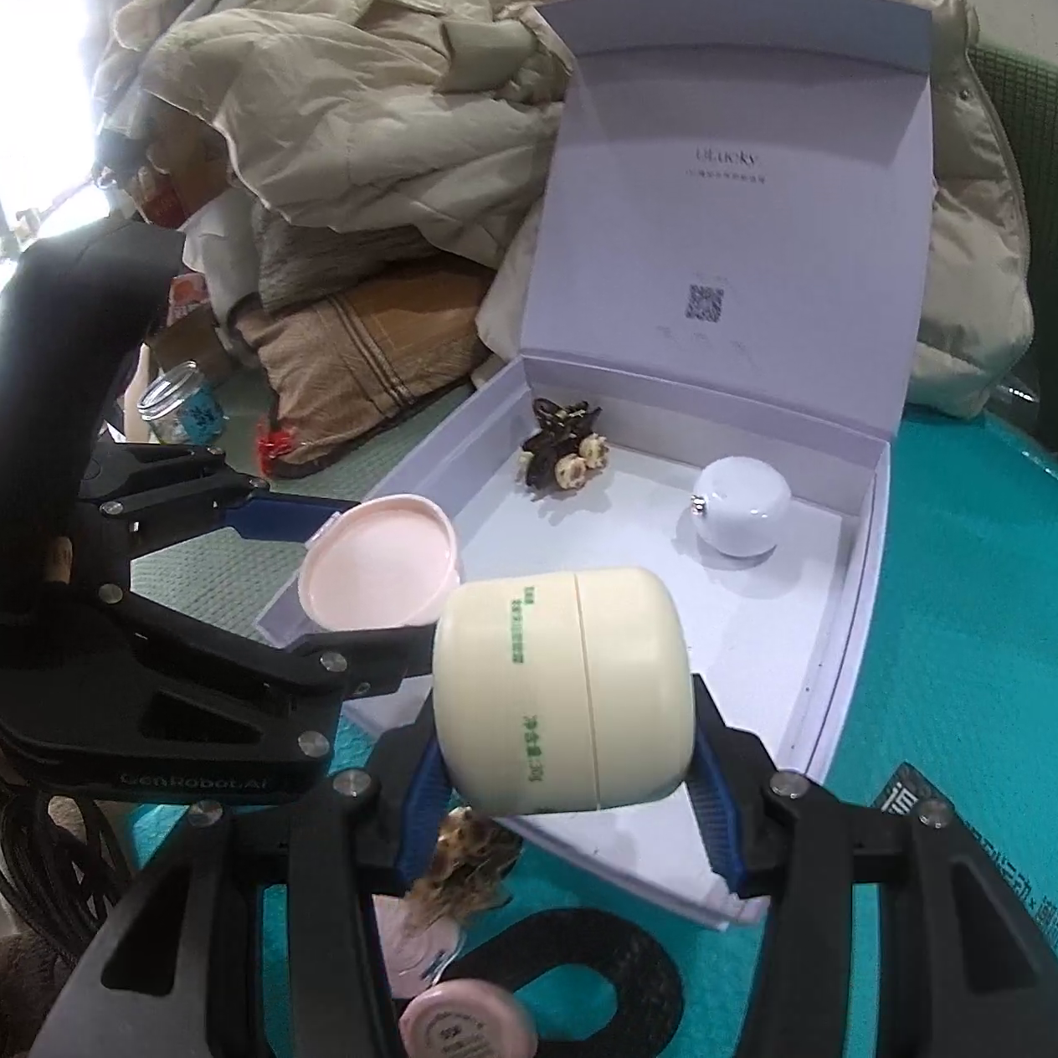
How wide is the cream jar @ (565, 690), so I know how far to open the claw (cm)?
Approximately 4.9 centimeters.
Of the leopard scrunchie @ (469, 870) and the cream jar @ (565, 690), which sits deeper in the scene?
The leopard scrunchie.
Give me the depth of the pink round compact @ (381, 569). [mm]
Approximately 162 millimeters.
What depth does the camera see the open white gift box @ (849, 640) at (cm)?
Approximately 16.9 centimeters.
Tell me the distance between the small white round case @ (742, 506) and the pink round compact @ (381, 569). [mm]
Approximately 156 millimeters.
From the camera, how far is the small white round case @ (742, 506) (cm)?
Approximately 22.5 centimeters.
